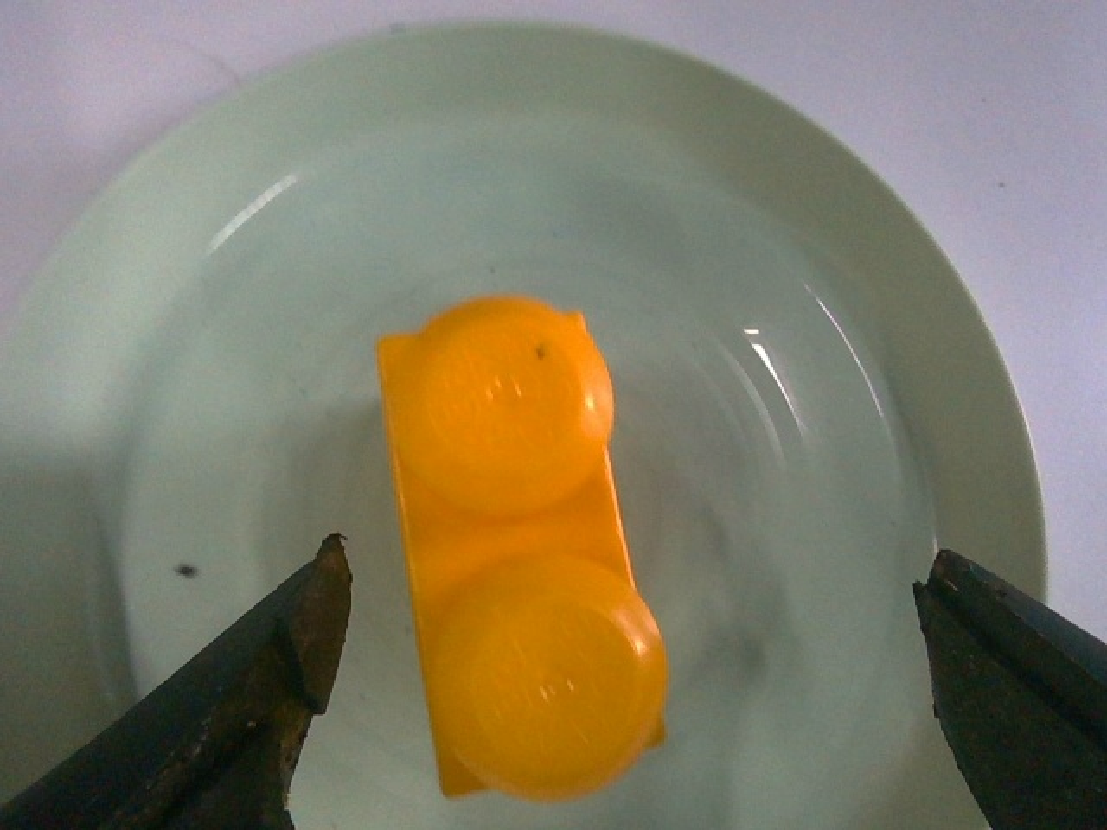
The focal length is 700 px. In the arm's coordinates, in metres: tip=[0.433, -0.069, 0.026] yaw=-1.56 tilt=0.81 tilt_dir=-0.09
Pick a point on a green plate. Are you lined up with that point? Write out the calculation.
Green plate: at (867, 344)
Spot straight below the gripper: (629, 587)
Gap right in the image ≈ 0.055 m
Gap up in the image ≈ 0.047 m
Image right, in the arm's axes = (cos(yaw), sin(yaw)) = (cos(-1.56), sin(-1.56)) = (0.011, -1.000)
Image up, in the arm's axes = (-sin(yaw), cos(yaw)) = (1.000, 0.011)
Move = gap right * image right + gap up * image up = 0.055 * (0.011, -1.000) + 0.047 * (1.000, 0.011) = (0.048, -0.054) m
Goal = tip + move = (0.433, -0.069) + (0.048, -0.054) = (0.481, -0.123) m
Length of the move = sqrt(0.048^2 + (-0.054)^2) = 0.072 m
Lined up (within 0.02 m)? 0.072 >= 0.02, so no
